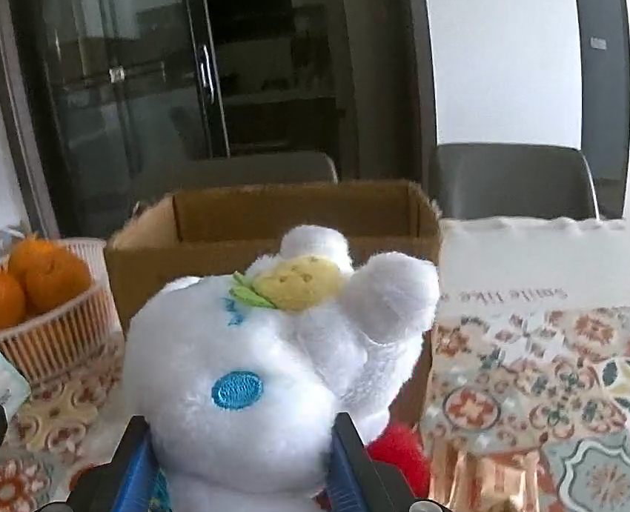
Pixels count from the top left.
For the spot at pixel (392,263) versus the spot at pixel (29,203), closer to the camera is the spot at pixel (392,263).
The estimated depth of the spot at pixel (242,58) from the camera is 163 cm.
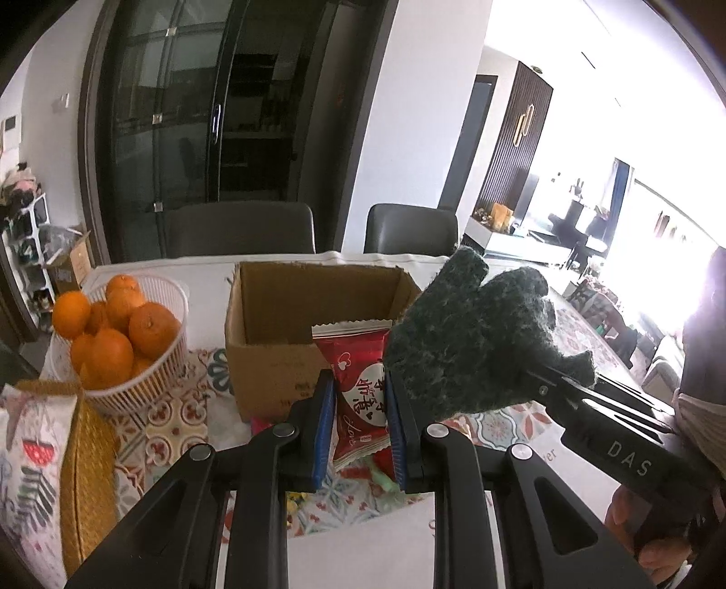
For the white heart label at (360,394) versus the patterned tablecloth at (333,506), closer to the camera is the white heart label.
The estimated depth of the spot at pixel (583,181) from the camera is 272 cm.
